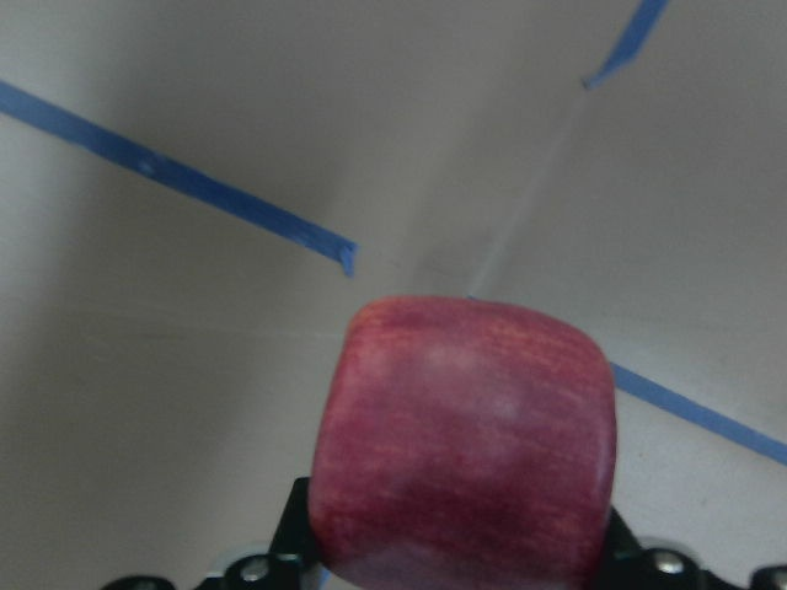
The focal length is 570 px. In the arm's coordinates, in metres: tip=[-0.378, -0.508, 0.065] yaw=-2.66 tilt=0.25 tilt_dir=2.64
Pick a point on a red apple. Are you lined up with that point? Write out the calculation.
Red apple: pixel (465, 454)
Going straight down, the gripper lands at: (404, 392)
Error right in the picture ≈ -0.002 m
Error up in the picture ≈ 0.035 m, ignoring height (the point only appears below the landing spot because of the viewpoint)
Picture right, in the arm's axes = (cos(yaw), sin(yaw)) = (cos(-2.66), sin(-2.66)) = (-0.886, -0.463)
Picture up, in the arm's axes = (-sin(yaw), cos(yaw)) = (0.463, -0.886)
Move = error right · picture right + error up · picture up = -0.002 · (-0.886, -0.463) + 0.035 · (0.463, -0.886) = (0.018, -0.030) m
New position = tip + move = (-0.378, -0.508) + (0.018, -0.030) = (-0.360, -0.538) m
Distance to move = √(0.018² + (-0.030)²) = 0.035 m
Lined up (within 0.02 m)? 0.035 ≥ 0.02, so no
